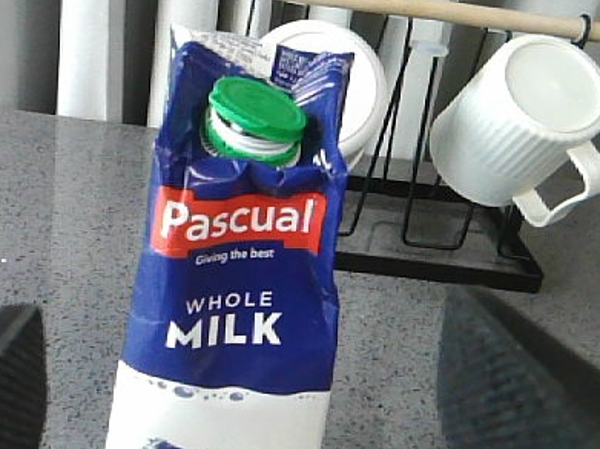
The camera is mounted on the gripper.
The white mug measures 0.097 meters across.
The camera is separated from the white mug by 0.438 meters.
